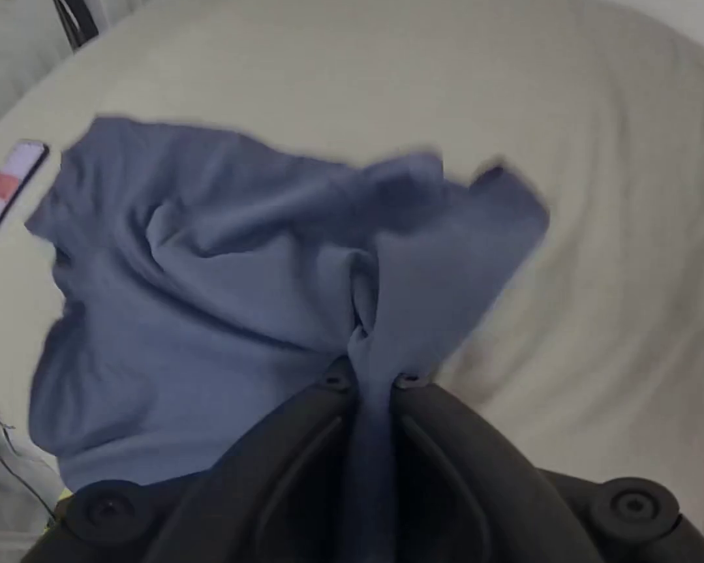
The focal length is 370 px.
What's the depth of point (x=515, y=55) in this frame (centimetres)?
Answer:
39.1 centimetres.
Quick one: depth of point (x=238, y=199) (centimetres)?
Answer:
27.0 centimetres.
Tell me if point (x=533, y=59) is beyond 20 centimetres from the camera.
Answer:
Yep.
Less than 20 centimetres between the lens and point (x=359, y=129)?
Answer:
Nope.
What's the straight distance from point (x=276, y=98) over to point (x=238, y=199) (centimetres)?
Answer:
15.2 centimetres.
